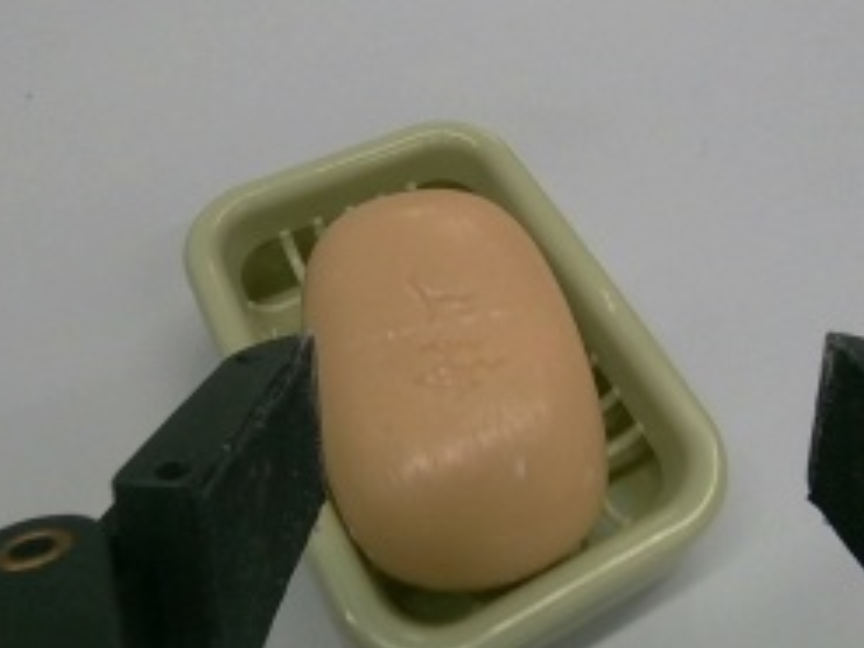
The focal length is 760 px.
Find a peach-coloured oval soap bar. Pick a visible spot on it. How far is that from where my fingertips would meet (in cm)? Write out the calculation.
Where the fingertips would meet: at (551, 390), depth ≈ 11.4 cm
Peach-coloured oval soap bar: at (463, 429), depth ≈ 14.4 cm
Forward = object depth - fingertip depth = 14.4 - 11.4 = 3.0 cm
Right of the fingertips ≈ -1.4 cm
Down from the fingertips ≈ 0.9 cm
Straight-line distance = sqrt(forward^2 + right^2 + down^2) = sqrt(3.0^2 + (-1.4)^2 + 0.9^2) = 3.4 cm
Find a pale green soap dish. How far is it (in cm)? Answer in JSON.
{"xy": [432, 642], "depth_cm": 13.4}
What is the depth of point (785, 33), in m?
0.275
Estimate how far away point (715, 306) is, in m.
0.212
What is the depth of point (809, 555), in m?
0.178
